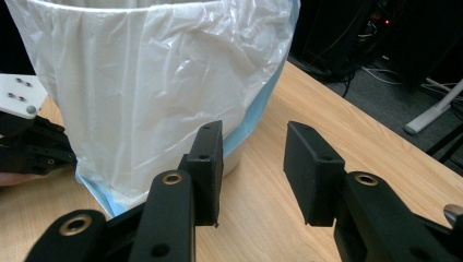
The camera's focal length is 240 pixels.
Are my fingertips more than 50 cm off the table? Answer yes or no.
no

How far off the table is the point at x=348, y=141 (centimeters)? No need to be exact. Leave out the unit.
0

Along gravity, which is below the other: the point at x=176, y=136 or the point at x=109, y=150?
point at x=109, y=150

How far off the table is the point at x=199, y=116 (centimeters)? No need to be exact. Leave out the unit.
17

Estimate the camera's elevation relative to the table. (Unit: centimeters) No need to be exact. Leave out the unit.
29

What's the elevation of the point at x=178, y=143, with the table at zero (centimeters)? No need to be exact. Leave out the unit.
15

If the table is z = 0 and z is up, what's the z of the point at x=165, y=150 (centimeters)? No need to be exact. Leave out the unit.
15

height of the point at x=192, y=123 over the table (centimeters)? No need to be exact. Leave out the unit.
17

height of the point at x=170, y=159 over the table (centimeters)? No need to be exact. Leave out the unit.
14

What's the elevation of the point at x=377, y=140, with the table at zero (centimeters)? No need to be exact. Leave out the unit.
0

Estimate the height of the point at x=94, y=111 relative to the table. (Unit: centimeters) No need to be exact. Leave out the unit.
18

